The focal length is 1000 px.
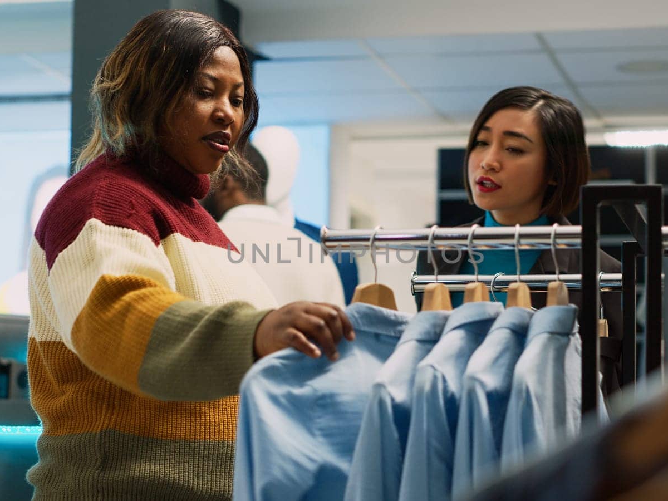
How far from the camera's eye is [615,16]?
16.1 ft

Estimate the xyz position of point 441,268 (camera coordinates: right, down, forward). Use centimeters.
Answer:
(20, 3, 182)

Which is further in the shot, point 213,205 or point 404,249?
point 213,205

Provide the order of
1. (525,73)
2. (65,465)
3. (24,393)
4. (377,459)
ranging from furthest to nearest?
(525,73) > (24,393) > (65,465) > (377,459)

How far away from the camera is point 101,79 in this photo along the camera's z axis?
4.53ft

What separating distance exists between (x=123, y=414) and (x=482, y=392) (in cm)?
47

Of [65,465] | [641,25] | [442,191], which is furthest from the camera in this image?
[442,191]

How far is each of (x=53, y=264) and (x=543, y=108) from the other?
4.24ft

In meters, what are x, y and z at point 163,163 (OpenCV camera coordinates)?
(-0.22, -0.11, 1.31)

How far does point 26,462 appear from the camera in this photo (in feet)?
7.58

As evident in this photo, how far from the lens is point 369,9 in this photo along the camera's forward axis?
5.20 metres

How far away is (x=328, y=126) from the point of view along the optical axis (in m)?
7.48

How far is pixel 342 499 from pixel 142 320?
27cm

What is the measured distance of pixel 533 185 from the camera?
2.09 meters

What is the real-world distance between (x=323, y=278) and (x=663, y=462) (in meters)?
2.45

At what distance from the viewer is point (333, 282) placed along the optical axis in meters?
2.96

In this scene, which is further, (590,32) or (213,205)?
(590,32)

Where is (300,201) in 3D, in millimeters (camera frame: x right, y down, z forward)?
(-250, -366, 7409)

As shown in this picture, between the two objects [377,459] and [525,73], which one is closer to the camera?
[377,459]

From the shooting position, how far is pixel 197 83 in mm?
1306

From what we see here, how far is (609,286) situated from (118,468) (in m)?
0.70

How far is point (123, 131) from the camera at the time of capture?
130cm

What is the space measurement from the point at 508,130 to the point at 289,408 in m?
1.28
